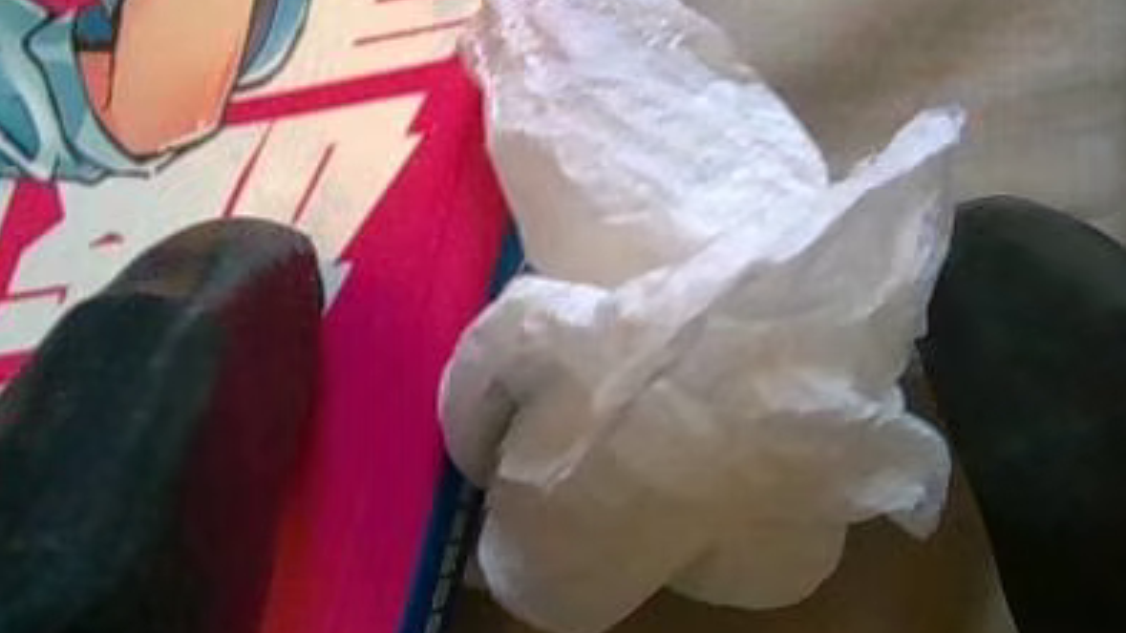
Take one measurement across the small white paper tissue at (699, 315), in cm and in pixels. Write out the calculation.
Actual size ≈ 4.8 cm
Edges: (688, 593), (711, 23)
Size in the image = sqrt((711 - 688)^2 + (593 - 23)^2) = 570 px
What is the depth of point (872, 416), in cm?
8.1
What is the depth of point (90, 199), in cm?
11.5
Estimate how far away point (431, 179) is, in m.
0.108
